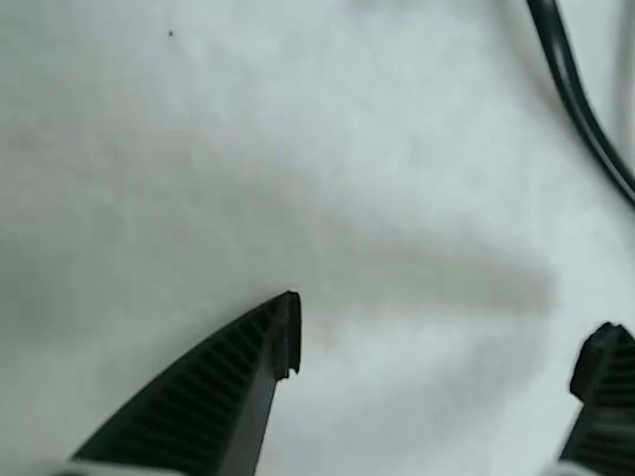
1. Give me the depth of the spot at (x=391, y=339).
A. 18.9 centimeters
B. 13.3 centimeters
B.
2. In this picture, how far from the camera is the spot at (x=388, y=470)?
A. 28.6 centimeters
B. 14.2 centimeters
B.
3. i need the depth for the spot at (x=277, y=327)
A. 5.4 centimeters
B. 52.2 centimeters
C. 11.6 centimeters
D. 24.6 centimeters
C.
